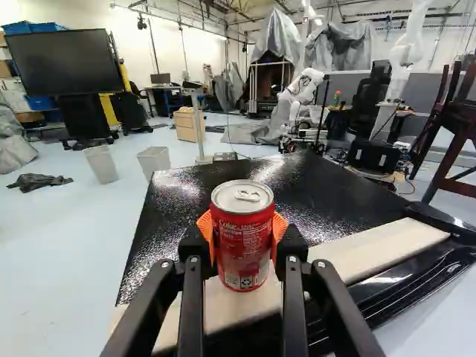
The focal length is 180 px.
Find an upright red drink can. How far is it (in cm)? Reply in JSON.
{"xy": [242, 242], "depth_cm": 15.4}
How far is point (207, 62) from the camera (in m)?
7.671
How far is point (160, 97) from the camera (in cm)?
632.5
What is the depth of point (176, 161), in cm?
270.0
